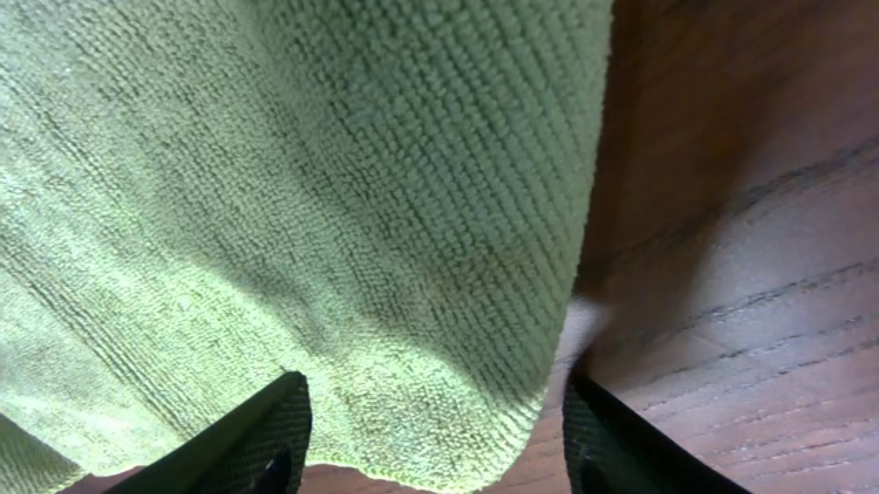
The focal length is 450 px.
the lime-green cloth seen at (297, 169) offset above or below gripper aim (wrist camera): up 50 millimeters
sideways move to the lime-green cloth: left 25 millimeters
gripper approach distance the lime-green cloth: 6 millimeters
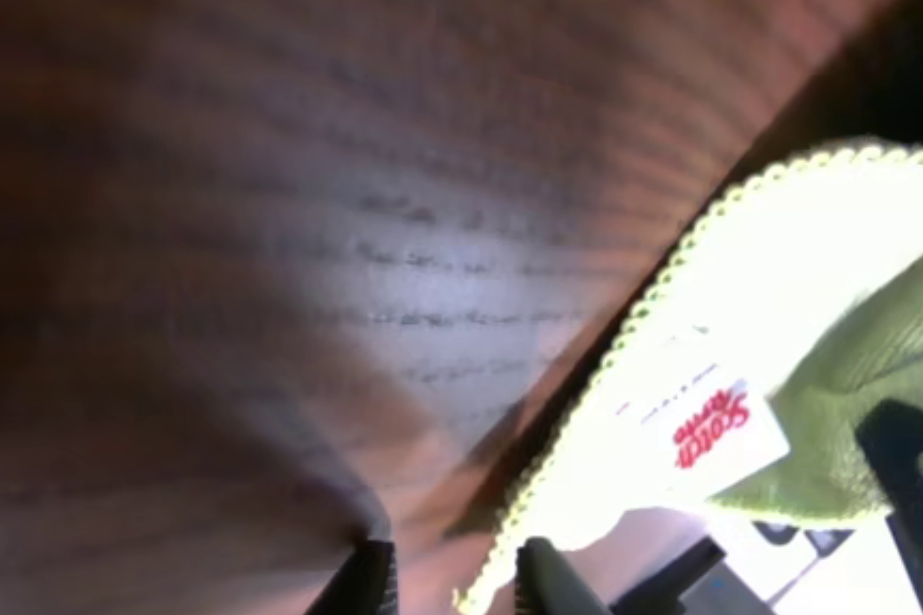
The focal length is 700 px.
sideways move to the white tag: right 56 millimeters
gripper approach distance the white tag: 54 millimeters
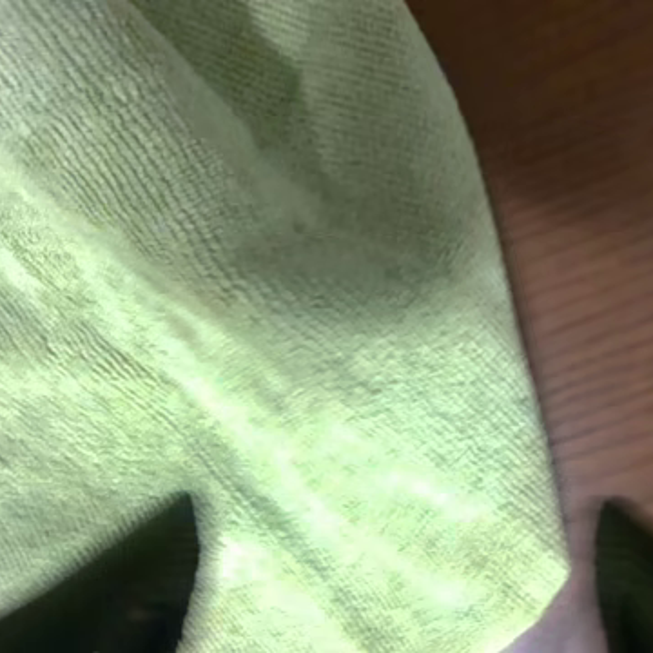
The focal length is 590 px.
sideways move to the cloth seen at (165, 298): left 62 millimeters
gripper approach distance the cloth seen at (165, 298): 75 millimeters
